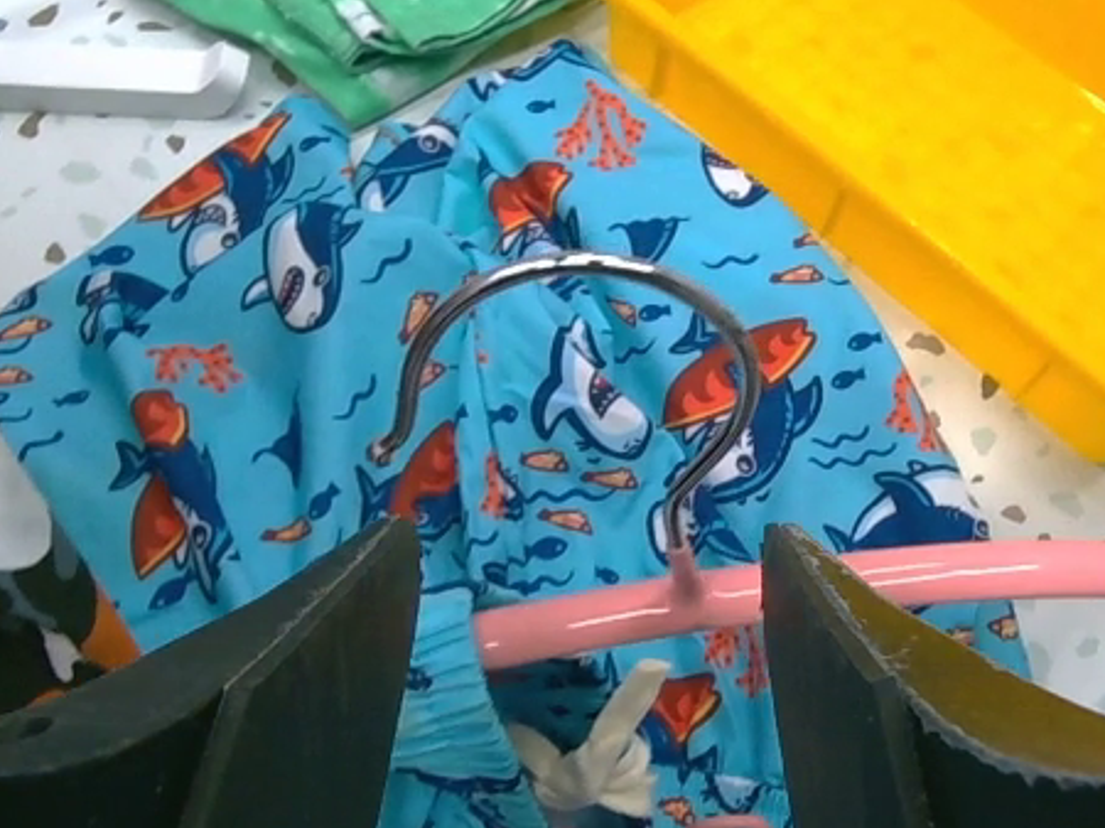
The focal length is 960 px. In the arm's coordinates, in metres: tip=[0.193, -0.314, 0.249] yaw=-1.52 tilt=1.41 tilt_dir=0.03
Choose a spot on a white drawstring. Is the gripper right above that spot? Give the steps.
White drawstring: pixel (607, 775)
Spot straight below the gripper: (578, 620)
Offset right in the image ~ 0.015 m
Offset up in the image ~ -0.004 m
Image right, in the arm's axes = (cos(yaw), sin(yaw)) = (cos(-1.52), sin(-1.52)) = (0.051, -0.999)
Image up, in the arm's axes = (-sin(yaw), cos(yaw)) = (0.999, 0.051)
Move = offset right * image right + offset up * image up = 0.015 * (0.051, -0.999) + (-0.004) * (0.999, 0.051) = (-0.003, -0.015) m
New position = tip + move = (0.193, -0.314) + (-0.003, -0.015) = (0.190, -0.329) m
Distance to move = sqrt((-0.003)**2 + (-0.015)**2) = 0.015 m
Lined up (within 0.02 m)? 0.015 < 0.02, so yes
